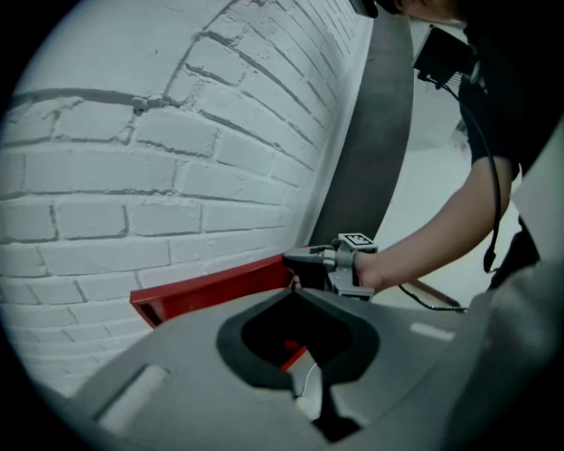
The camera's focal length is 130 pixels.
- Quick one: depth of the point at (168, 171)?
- 5.7 in
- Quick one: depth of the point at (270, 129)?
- 9.2 in
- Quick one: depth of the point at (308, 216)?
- 17.5 in
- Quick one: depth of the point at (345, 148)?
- 15.8 in
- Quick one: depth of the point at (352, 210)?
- 15.7 in
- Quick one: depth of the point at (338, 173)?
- 16.5 in
